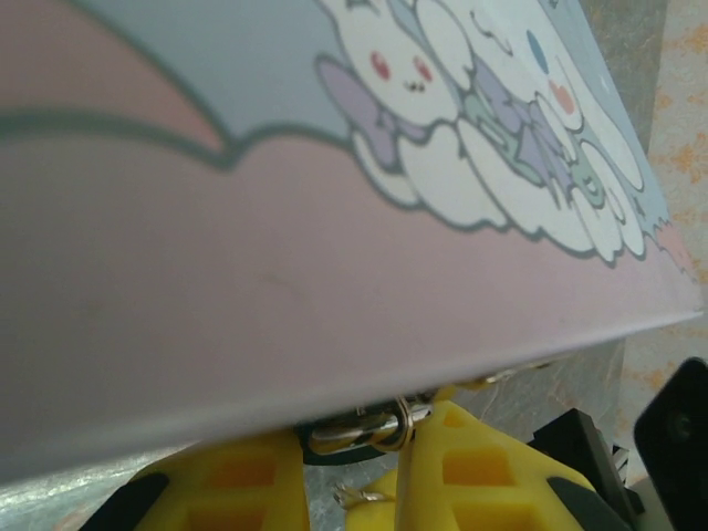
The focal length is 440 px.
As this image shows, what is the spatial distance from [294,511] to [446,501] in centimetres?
2.0

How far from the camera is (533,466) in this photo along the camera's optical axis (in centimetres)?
6.6

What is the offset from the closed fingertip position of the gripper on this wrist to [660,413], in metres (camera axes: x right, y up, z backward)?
(0.094, -0.010, -0.038)

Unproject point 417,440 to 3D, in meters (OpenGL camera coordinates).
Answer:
(0.012, -0.030, -0.074)

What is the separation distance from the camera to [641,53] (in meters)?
0.43

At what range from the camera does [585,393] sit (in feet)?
1.41

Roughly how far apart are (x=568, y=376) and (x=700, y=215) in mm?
309

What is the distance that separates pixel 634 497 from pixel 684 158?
0.54 metres

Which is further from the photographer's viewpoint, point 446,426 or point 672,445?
point 672,445

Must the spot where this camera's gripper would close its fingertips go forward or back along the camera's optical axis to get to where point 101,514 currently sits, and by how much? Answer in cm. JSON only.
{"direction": "back", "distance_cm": 3.8}

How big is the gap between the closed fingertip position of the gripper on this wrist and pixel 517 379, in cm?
26.0

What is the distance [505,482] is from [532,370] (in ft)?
0.98

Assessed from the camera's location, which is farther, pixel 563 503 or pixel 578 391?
pixel 578 391

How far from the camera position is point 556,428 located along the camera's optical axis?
0.17 metres

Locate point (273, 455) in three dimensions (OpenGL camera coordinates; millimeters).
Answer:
(-12, -31, -70)

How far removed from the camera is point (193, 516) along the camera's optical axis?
59mm

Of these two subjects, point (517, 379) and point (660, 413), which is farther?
point (517, 379)

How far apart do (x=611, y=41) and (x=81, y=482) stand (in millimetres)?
468

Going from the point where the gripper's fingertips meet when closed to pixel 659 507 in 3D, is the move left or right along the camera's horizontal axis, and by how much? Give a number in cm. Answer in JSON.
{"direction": "right", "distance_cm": 10.2}

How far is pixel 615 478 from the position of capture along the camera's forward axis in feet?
0.51

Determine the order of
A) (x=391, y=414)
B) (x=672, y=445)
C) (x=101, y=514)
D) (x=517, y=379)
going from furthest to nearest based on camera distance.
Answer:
(x=517, y=379), (x=672, y=445), (x=391, y=414), (x=101, y=514)

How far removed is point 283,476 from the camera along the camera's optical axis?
0.06 m

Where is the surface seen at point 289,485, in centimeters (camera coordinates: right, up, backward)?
(-0.8, -3.1, -6.2)

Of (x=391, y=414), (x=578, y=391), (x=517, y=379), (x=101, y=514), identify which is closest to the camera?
(x=101, y=514)

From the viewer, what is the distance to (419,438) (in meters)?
0.07

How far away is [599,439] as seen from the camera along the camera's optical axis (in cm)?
16.7
